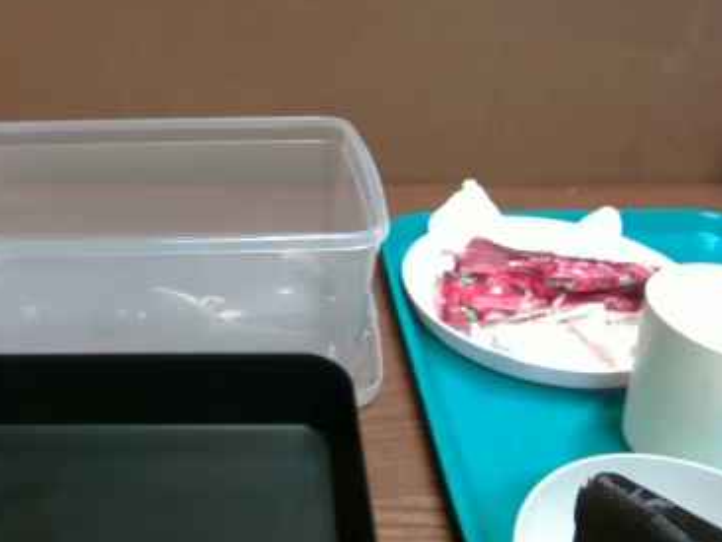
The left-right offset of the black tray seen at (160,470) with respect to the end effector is 55 mm left.
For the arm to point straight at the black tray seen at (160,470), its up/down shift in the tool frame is 151 mm down.
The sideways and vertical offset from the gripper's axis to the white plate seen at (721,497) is 170 mm right and 111 mm down.
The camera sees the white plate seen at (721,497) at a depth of 241 mm.
